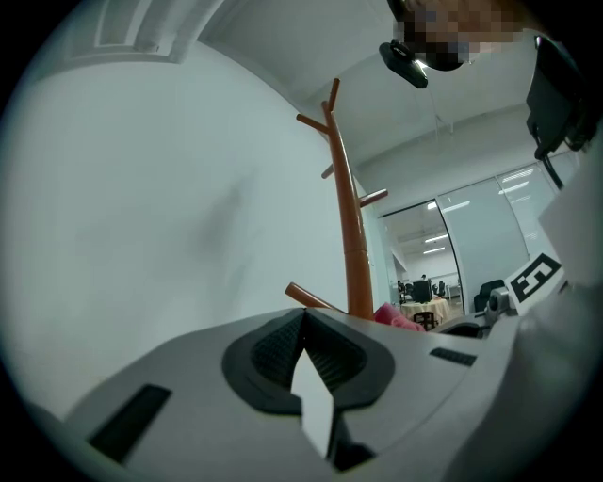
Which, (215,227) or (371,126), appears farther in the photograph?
(371,126)

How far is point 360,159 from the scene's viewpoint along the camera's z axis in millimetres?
2294

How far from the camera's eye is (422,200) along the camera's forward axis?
5.795ft

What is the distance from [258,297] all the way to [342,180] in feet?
1.121

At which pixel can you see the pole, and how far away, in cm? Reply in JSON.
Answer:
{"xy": [350, 235], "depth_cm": 17.4}

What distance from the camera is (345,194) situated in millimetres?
194

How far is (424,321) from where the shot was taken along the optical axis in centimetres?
203.8

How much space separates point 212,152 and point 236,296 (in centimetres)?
41.7

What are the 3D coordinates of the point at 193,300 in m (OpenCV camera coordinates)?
(-0.225, 0.129, 0.242)

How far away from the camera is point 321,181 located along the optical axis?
33.13 inches

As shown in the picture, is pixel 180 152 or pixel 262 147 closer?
pixel 180 152

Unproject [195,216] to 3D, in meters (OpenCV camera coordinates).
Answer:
(-0.248, -0.055, 0.287)

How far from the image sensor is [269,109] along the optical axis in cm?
64.3

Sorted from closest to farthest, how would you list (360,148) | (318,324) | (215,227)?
(318,324) < (215,227) < (360,148)

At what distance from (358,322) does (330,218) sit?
2.397 feet

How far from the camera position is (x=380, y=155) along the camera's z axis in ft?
7.151

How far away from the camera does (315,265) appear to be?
0.573 meters

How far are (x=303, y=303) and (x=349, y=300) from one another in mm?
53
